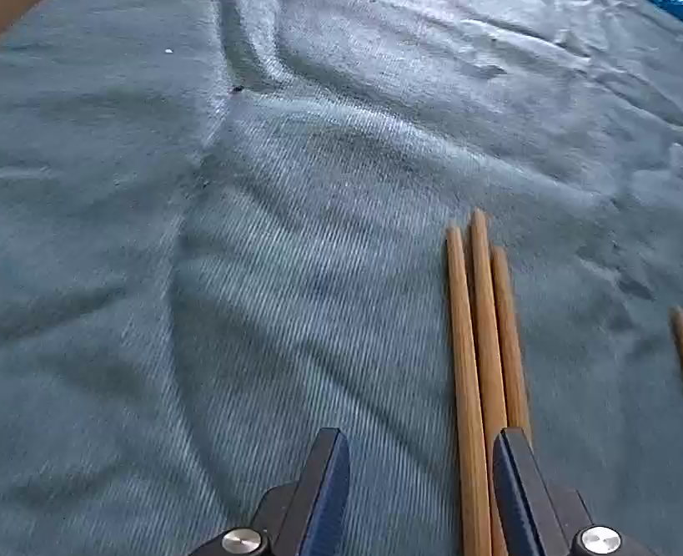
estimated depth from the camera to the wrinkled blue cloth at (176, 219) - 6.4 in
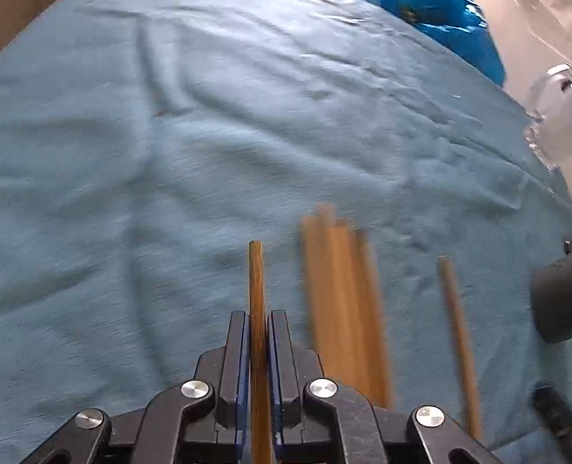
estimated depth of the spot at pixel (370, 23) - 13.8 in
